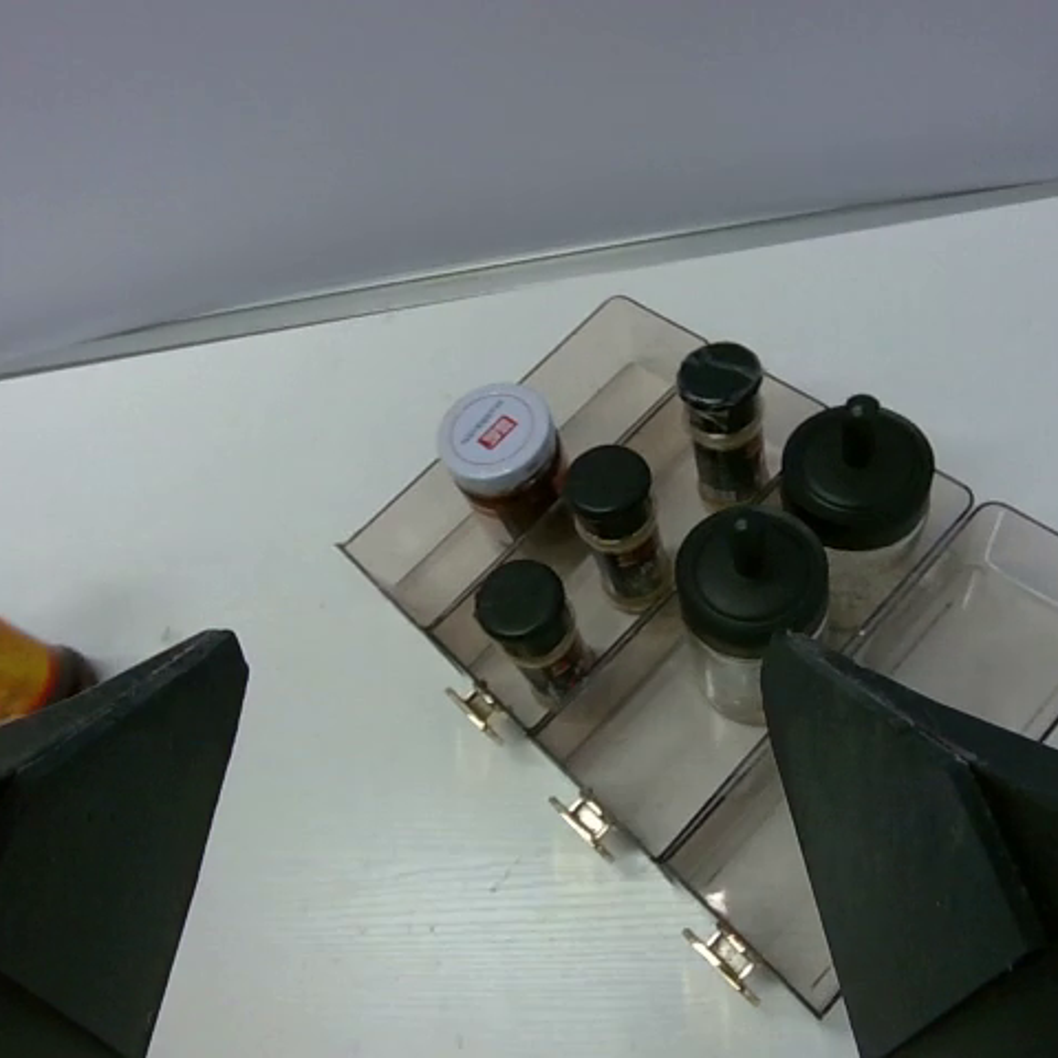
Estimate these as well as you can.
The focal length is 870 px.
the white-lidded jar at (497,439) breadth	5.7 centimeters
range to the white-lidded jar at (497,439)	44.0 centimeters
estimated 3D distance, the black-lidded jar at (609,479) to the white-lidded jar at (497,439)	7.0 centimeters
